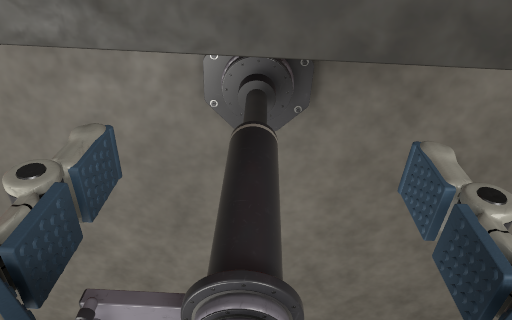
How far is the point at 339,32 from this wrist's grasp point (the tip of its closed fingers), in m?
0.247

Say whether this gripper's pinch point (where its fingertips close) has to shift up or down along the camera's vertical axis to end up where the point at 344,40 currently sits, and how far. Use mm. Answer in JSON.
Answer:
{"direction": "up", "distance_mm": 110}

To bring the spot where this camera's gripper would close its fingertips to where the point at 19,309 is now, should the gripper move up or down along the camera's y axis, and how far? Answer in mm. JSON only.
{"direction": "down", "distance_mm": 30}

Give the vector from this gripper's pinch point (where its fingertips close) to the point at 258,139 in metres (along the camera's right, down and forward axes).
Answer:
(0.003, -0.043, 0.670)

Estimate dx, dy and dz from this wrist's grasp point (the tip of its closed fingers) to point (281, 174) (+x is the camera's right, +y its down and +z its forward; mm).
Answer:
(99, 58, 1340)

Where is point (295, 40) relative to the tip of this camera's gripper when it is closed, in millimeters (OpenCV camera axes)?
(35, -111, 210)

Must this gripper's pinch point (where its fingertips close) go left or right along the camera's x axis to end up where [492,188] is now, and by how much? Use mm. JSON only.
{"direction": "right", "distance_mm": 67}

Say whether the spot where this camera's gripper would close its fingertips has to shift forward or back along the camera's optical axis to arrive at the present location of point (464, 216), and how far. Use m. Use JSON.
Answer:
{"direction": "back", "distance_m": 0.040}

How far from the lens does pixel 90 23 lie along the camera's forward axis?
347 millimetres

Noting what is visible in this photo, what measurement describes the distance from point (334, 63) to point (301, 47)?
3.030 feet

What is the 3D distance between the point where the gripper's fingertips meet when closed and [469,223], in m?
0.071

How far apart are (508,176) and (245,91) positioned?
3.616ft

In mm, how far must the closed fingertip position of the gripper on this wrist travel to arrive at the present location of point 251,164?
587

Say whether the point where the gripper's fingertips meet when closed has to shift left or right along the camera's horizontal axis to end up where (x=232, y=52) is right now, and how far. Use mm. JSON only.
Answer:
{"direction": "left", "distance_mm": 24}

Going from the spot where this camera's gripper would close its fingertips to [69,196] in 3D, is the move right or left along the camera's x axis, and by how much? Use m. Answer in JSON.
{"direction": "left", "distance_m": 0.055}

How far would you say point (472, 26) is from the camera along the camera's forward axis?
0.338m

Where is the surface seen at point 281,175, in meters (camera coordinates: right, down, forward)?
(0.101, 0.061, 1.482)

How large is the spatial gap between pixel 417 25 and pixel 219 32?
0.181 metres

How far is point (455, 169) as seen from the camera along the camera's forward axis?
118 mm

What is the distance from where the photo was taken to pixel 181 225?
164.7 centimetres
